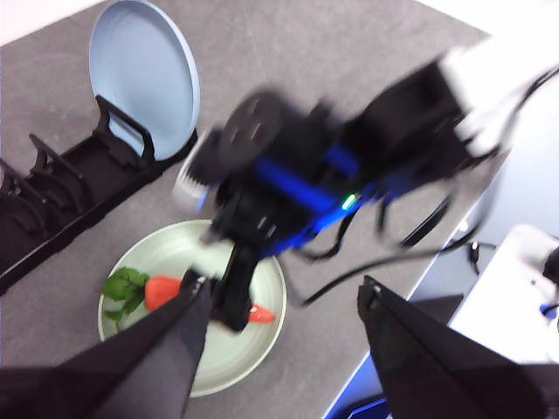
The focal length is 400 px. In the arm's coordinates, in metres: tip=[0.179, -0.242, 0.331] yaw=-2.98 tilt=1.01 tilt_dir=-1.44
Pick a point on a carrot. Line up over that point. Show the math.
Carrot: pixel (162, 291)
Going straight down, the gripper lands: below the image
Offset right in the image ≈ -0.121 m
Offset up in the image ≈ 0.132 m
Image right, in the arm's axes = (cos(yaw), sin(yaw)) = (cos(-2.98), sin(-2.98)) = (-0.987, -0.161)
Image up, in the arm's axes = (-sin(yaw), cos(yaw)) = (0.161, -0.987)
Move = offset right · image right + offset up · image up = -0.121 · (-0.987, -0.161) + 0.132 · (0.161, -0.987) = (0.141, -0.111) m
Goal = tip + move = (0.179, -0.242) + (0.141, -0.111) = (0.320, -0.353) m
Distance to move = √(0.141² + (-0.111)²) = 0.179 m
Already lined up (within 0.02 m)? 0.179 ≥ 0.02, so no
